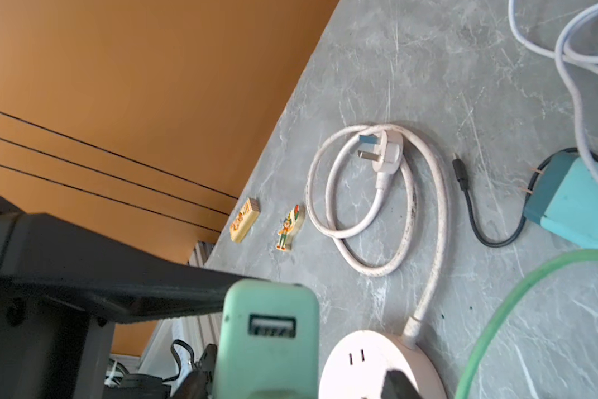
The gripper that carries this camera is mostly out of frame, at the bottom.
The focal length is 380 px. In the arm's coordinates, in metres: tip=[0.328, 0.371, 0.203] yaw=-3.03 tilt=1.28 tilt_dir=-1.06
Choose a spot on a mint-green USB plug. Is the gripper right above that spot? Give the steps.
Mint-green USB plug: at (269, 335)
Where the gripper would land: (291, 388)
Offset right in the image ≈ 0.001 m
Offset up in the image ≈ 0.011 m
Image right, in the arm's axes = (cos(yaw), sin(yaw)) = (cos(-3.03), sin(-3.03)) = (-0.994, -0.111)
Image up, in the arm's axes = (-sin(yaw), cos(yaw)) = (0.111, -0.994)
Move = offset right * image right + offset up * image up = 0.001 * (-0.994, -0.111) + 0.011 * (0.111, -0.994) = (0.000, -0.011) m
Goal = tip + move = (0.328, 0.371) + (0.000, -0.011) = (0.328, 0.360) m
Length of the move = sqrt(0.000^2 + (-0.011)^2) = 0.011 m
Lined up (within 0.02 m)? 0.011 < 0.02, so yes
